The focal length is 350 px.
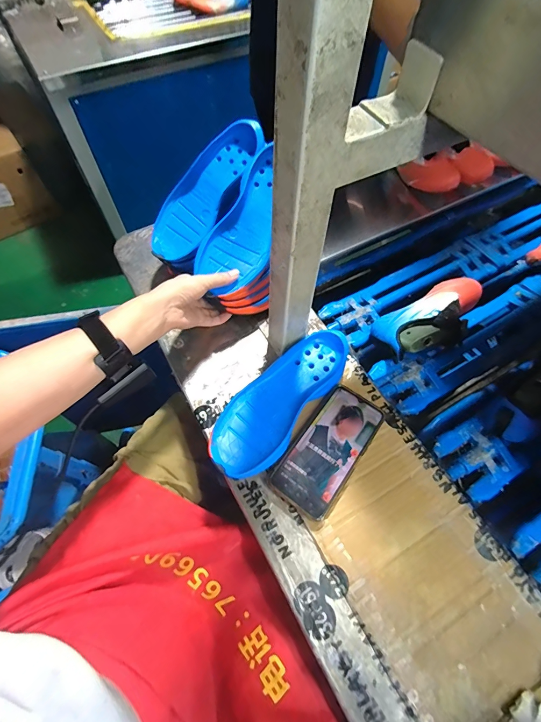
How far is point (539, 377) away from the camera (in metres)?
0.443

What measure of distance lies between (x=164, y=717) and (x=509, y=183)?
1014mm

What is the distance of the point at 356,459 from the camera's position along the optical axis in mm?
423

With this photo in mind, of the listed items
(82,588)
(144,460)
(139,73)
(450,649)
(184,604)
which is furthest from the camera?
(139,73)

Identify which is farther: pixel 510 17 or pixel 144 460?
pixel 144 460

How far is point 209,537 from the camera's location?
0.441 metres

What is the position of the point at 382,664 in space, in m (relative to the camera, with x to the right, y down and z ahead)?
(0.110, 0.298, 0.340)

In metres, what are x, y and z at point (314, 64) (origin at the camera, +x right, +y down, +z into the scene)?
(0.026, -0.175, 0.204)

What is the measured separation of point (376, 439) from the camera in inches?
17.51

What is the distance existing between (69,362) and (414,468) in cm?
41.0

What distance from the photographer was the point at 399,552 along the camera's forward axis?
0.385 meters

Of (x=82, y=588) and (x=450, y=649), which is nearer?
(x=450, y=649)

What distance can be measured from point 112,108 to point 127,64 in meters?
0.127

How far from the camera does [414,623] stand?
356 millimetres

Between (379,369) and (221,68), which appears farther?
(221,68)

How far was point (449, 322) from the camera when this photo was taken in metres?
0.537

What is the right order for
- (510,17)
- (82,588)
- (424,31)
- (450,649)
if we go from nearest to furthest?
(510,17)
(424,31)
(450,649)
(82,588)

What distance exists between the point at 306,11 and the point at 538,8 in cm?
14.1

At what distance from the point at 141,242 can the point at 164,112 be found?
786 mm

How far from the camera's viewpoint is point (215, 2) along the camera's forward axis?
1.214 meters

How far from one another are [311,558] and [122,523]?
0.848 feet

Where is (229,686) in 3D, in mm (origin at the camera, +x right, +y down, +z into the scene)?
(-44, 350, 372)

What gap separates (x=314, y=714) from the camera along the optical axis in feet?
1.142
